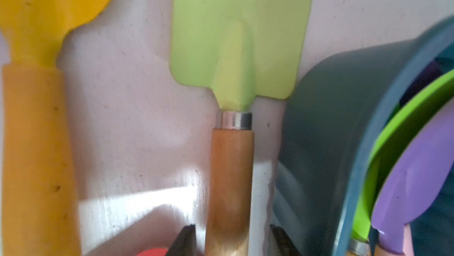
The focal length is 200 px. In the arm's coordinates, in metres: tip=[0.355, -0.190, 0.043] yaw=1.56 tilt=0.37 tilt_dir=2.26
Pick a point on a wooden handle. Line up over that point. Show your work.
Wooden handle: at (230, 184)
Where the gripper would land: (230, 236)
Gap right in the picture ≈ 0.002 m
Gap up in the picture ≈ 0.023 m
Picture right, in the arm's axes = (cos(yaw), sin(yaw)) = (cos(1.56), sin(1.56)) = (0.011, 1.000)
Picture up, in the arm's axes = (-sin(yaw), cos(yaw)) = (-1.000, 0.011)
Move = gap right × picture right + gap up × picture up = 0.002 × (0.011, 1.000) + 0.023 × (-1.000, 0.011) = (-0.023, 0.002) m
Goal = tip + move = (0.355, -0.190) + (-0.023, 0.002) = (0.332, -0.188) m
Length of the move = √((-0.023)² + 0.002²) = 0.023 m
Already lined up (within 0.02 m)? 0.023 ≥ 0.02, so no
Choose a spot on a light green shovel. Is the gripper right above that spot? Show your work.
Light green shovel: at (241, 27)
Where the gripper would land: (230, 236)
Gap right in the picture ≈ 0.014 m
Gap up in the picture ≈ 0.094 m
Picture right, in the arm's axes = (cos(yaw), sin(yaw)) = (cos(1.56), sin(1.56)) = (0.011, 1.000)
Picture up, in the arm's axes = (-sin(yaw), cos(yaw)) = (-1.000, 0.011)
Move = gap right × picture right + gap up × picture up = 0.014 × (0.011, 1.000) + 0.094 × (-1.000, 0.011) = (-0.094, 0.015) m
Goal = tip + move = (0.355, -0.190) + (-0.094, 0.015) = (0.261, -0.175) m
Length of the move = √((-0.094)² + 0.015²) = 0.095 m
Lined up (within 0.02 m)? 0.095 ≥ 0.02, so no
